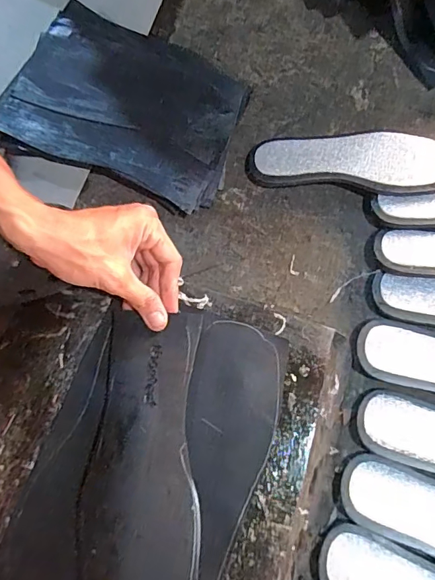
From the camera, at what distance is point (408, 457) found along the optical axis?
419mm

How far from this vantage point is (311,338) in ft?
1.404

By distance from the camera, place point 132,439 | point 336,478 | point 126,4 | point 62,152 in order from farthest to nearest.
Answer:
point 126,4
point 62,152
point 336,478
point 132,439

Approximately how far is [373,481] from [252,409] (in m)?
0.139

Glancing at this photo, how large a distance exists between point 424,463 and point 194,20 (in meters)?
0.597

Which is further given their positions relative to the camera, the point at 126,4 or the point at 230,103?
the point at 126,4

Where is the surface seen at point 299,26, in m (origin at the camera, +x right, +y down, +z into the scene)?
(0.114, -0.369, 0.548)

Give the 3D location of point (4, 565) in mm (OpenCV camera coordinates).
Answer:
(-170, 221, 415)

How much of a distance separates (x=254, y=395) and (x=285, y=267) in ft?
0.486

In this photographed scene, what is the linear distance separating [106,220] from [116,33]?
0.317 metres

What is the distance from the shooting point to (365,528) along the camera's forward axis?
419 millimetres

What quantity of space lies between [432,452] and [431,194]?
265 millimetres

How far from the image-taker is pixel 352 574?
41.0cm

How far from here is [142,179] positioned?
494 millimetres

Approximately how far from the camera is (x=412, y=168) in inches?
18.05

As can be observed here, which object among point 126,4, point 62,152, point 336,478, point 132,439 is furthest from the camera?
point 126,4

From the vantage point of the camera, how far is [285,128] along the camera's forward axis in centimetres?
51.5

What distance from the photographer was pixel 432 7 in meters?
0.455

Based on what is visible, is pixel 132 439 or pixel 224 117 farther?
pixel 224 117

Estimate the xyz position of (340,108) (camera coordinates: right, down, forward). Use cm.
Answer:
(15.9, -23.6, 51.5)

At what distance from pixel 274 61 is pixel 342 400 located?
0.429 m

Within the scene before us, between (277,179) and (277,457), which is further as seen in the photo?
(277,179)

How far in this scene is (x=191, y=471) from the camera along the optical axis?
398 mm
